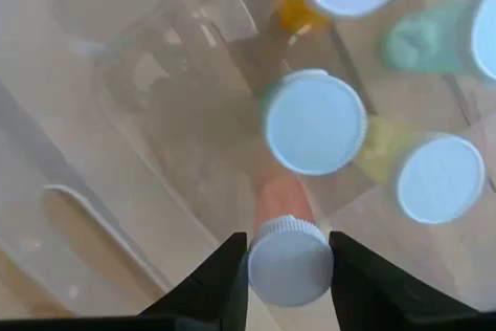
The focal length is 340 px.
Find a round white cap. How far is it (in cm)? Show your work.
Location: (443, 171)
Opposite edges: (406, 214), (473, 146)
Apparent size = sqrt((473 - 406)**2 + (214 - 146)**2) = 95 px
Actual size ~ 2.5 cm
Depth = focal length * actual size / apparent size = 340 * 2.5 / 95 = 8.9 cm
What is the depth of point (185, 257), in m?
0.175
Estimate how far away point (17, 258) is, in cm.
16.7
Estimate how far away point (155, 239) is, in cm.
17.0
